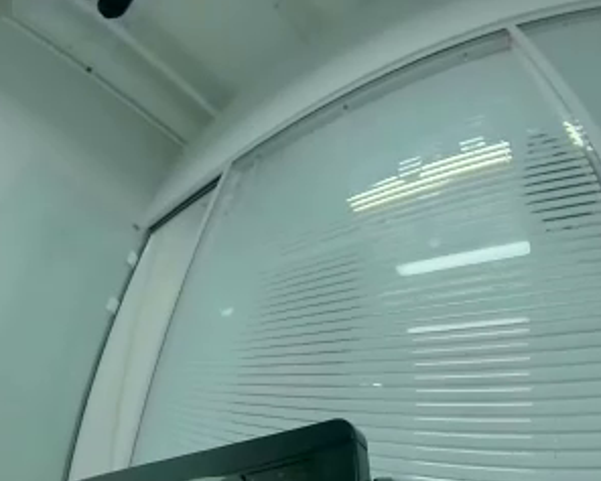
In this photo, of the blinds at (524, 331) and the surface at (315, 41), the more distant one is the surface at (315, 41).
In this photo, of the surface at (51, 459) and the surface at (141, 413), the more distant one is the surface at (51, 459).
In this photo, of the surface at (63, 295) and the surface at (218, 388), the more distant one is the surface at (63, 295).
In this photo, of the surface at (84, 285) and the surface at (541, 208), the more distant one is the surface at (84, 285).
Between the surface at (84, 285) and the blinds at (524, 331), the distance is 1.995 metres.
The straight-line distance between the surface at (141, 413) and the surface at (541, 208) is 1.158 metres.
